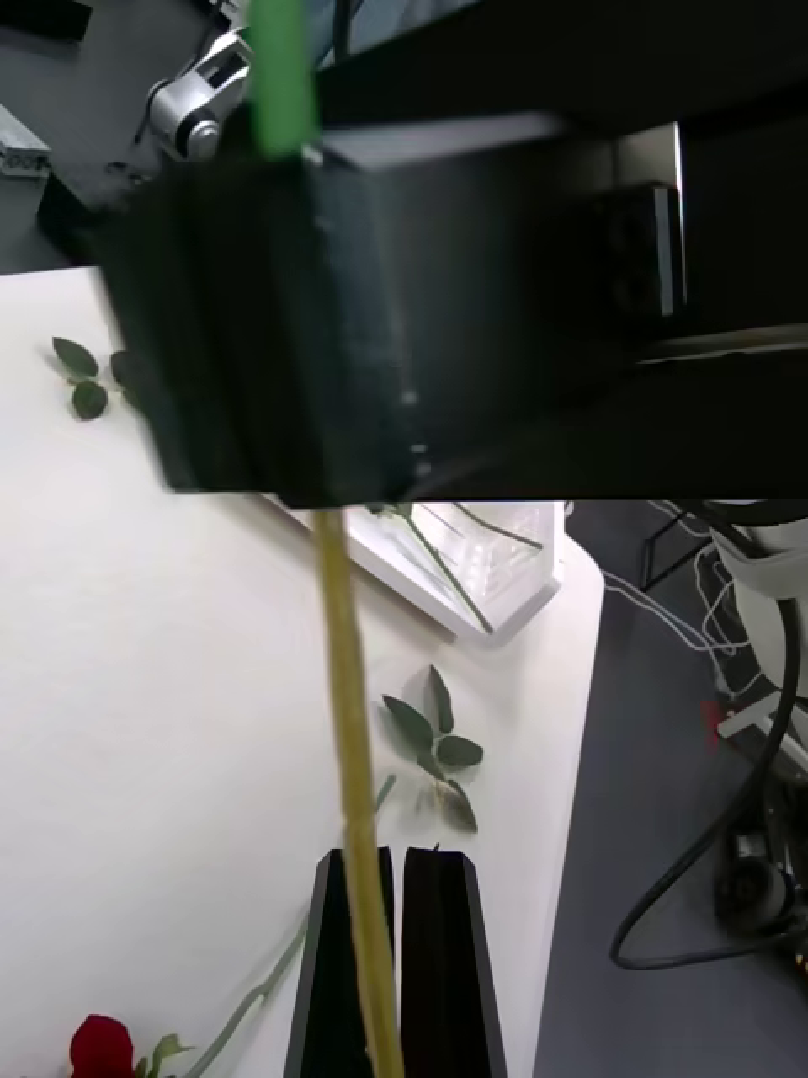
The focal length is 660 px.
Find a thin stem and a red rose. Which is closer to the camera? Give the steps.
Thin stem: at (470, 514), depth ≈ 84.1 cm
Red rose: at (101, 1046), depth ≈ 27.0 cm
Comparison: 27.0 < 84.1
Answer: red rose
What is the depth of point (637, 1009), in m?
1.55
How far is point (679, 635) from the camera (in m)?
2.99
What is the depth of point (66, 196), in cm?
195.0
